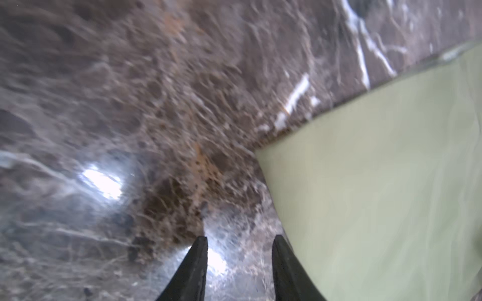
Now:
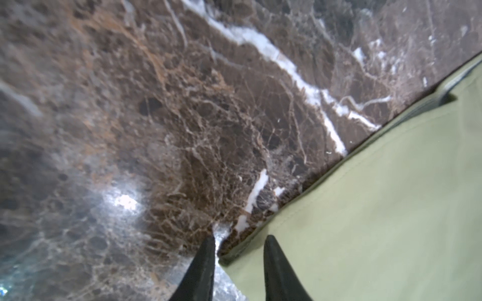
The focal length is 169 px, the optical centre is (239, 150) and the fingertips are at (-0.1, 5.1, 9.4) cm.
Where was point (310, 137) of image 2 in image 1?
[345, 59]
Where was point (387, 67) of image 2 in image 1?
[408, 21]
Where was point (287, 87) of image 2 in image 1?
[336, 3]
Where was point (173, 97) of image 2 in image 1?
out of view
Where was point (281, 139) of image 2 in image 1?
[324, 51]
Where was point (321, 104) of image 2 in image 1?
[358, 32]
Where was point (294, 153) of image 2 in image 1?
[331, 69]
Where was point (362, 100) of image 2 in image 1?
[386, 42]
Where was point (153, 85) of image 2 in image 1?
out of view
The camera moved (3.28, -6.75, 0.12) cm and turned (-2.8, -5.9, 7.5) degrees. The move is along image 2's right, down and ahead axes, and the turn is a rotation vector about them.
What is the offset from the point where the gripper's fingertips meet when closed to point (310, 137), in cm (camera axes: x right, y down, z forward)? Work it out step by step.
Match in image 1: (345, 59)
Lens distortion: small
Corrected for the turn = (345, 59) rotated by (2.8, 5.9, -7.5) degrees = (360, 25)
Shift in y = 25 - 137 = -112 px
Pixels from centre = 25 - 150 = -125 px
Depth = (focal length * move down - pixels from centre * move ahead) / shift = (169 * (-6.75) - (-125) * 0.12) / (-112) = (-1140.75 - (-15)) / (-112) = -1125.75 / (-112) = 10.1 cm
Right of the camera = (x - centre x) * depth / focal length = (310 - 239) * 10.1 / 169 = 4.2 cm
Down from the camera = (y - centre y) * depth / focal length = (137 - 150) * 10.1 / 169 = -0.8 cm
Offset = (right, down, depth) - fingertips = (4.2, -0.8, 10.1) - (-0.1, 5.1, 9.4) = (4.3, -5.9, 0.7) cm
Between the fingers? no
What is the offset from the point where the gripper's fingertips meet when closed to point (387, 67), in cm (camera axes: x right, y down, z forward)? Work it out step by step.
Match in image 1: (408, 21)
Lens distortion: small
Corrected for the turn = (408, 21) rotated by (2.8, 5.9, -7.5) degrees = (433, -35)
Shift in y = -35 - 67 = -102 px
Pixels from centre = -35 - 150 = -185 px
Depth = (focal length * move down - pixels from centre * move ahead) / shift = (169 * (-6.75) - (-185) * 0.12) / (-102) = (-1140.75 - (-22.2)) / (-102) = -1118.55 / (-102) = 11.0 cm
Right of the camera ~ 9.7 cm
Down from the camera ~ -5.1 cm
Offset = (right, down, depth) - fingertips = (9.7, -5.1, 11.0) - (-0.1, 5.1, 9.4) = (9.8, -10.2, 1.6) cm
Between the fingers? no
